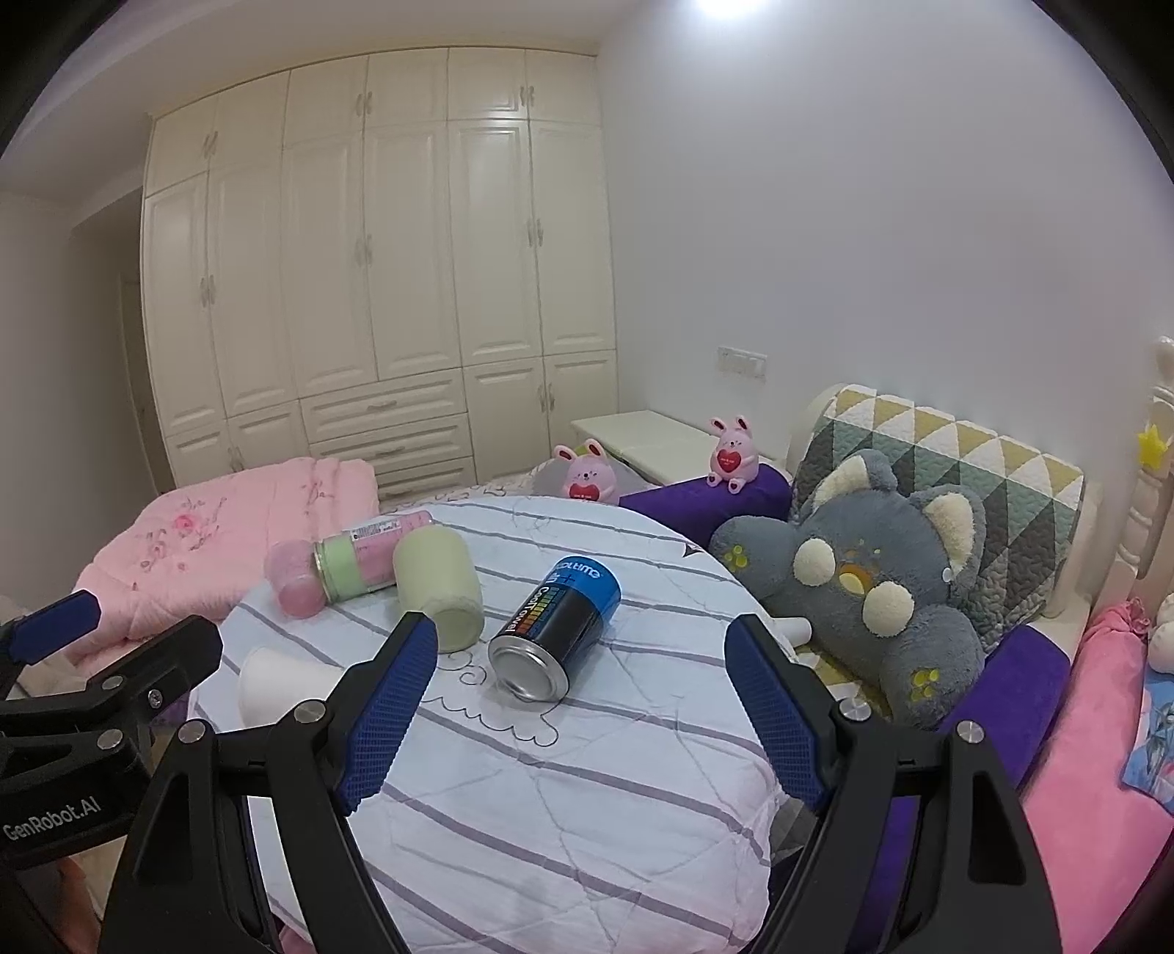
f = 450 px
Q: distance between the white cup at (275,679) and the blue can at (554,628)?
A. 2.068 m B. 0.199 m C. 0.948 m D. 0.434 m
B

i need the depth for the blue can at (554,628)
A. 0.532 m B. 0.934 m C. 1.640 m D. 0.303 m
D

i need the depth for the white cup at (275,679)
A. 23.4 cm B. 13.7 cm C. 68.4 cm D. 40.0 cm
A

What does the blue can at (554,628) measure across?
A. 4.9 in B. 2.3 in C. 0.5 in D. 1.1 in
B

